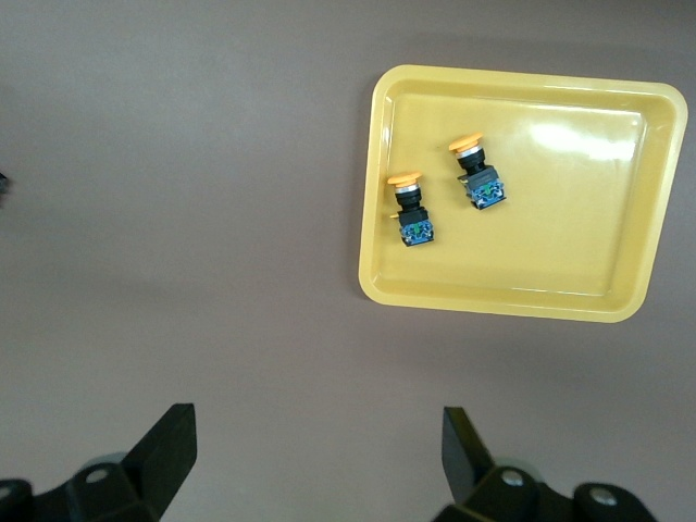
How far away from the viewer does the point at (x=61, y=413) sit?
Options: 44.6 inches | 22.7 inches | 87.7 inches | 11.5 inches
22.7 inches

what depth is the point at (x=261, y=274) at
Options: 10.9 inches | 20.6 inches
20.6 inches

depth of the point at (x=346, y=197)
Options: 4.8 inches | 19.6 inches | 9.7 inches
19.6 inches

